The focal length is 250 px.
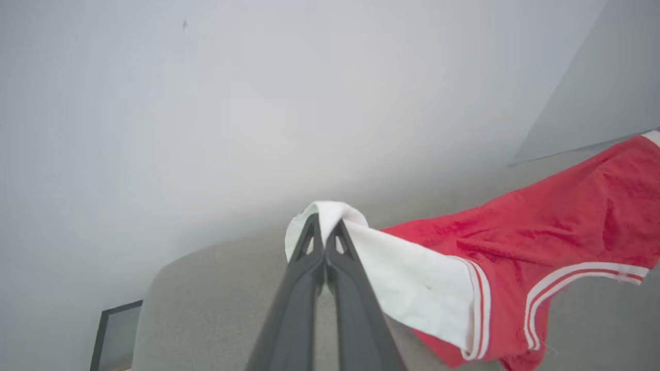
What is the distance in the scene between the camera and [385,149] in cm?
54.6

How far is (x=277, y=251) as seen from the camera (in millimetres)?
451

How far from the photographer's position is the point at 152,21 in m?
0.284

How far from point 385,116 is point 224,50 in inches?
11.59

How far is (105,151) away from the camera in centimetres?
37.8

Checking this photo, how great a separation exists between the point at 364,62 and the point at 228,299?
0.437 metres

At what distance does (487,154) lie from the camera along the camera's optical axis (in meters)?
0.664

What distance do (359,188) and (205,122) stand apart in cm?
36.5

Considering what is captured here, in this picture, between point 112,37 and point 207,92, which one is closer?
point 112,37

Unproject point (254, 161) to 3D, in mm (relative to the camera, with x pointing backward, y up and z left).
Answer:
(-472, 30, 138)

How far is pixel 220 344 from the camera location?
0.358 metres

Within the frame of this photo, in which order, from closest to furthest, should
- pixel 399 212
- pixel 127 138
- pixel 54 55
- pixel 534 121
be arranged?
pixel 54 55
pixel 127 138
pixel 399 212
pixel 534 121

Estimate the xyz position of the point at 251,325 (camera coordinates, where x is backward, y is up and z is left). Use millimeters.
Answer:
(-370, -222, 115)

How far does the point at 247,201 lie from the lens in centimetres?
53.9

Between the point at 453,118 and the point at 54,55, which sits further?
the point at 453,118

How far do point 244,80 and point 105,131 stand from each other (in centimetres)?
21.8

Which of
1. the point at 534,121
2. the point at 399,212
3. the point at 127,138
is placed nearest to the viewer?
the point at 127,138

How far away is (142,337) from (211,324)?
4.55 inches

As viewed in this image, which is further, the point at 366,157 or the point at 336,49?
the point at 366,157

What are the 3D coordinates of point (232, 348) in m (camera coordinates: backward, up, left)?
(-0.353, -0.246, 0.138)

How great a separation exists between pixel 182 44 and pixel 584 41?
736 mm

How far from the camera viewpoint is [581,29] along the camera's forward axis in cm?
45.7

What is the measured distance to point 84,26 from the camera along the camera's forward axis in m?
0.267
